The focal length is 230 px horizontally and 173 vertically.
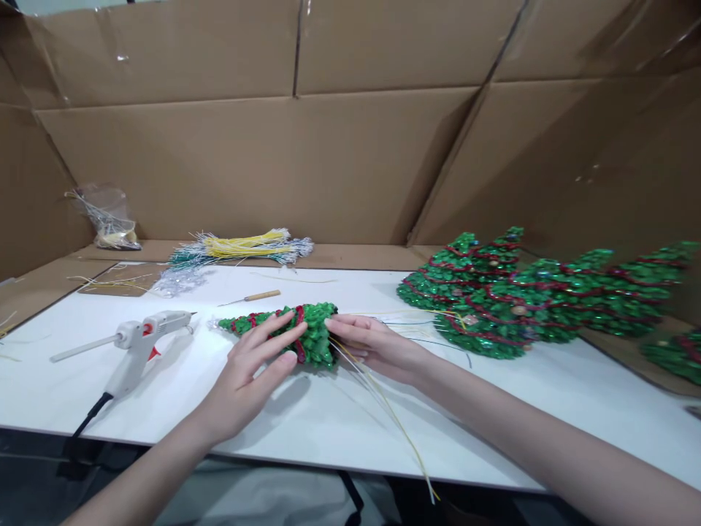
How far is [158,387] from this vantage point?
207mm

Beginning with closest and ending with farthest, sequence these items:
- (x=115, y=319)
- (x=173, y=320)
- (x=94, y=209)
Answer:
(x=173, y=320), (x=115, y=319), (x=94, y=209)

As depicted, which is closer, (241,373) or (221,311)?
(241,373)

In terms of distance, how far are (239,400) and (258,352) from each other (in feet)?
0.165

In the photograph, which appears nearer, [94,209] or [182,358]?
[182,358]

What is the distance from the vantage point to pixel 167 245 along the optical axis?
1.747 feet

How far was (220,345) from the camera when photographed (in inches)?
11.38

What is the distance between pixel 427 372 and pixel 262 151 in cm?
60.1

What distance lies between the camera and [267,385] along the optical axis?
0.610 ft

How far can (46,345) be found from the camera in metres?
0.185

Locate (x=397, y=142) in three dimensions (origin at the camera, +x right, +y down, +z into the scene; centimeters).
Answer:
(9.3, -35.3, 58.6)

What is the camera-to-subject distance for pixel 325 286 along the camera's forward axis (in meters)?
0.493

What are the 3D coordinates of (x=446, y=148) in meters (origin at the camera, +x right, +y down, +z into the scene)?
(0.193, -0.337, 0.633)

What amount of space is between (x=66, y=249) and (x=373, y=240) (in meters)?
0.862

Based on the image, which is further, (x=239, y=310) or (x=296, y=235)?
(x=296, y=235)

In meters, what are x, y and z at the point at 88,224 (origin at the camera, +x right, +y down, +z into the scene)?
(-0.734, -0.155, 0.436)

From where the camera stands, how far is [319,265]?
571mm

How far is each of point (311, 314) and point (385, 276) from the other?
33.1 cm

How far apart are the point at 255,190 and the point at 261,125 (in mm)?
180

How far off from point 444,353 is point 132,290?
21.02 inches

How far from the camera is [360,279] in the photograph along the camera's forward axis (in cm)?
54.5

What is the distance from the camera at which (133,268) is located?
392 mm

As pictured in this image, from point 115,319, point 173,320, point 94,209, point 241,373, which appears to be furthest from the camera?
point 94,209
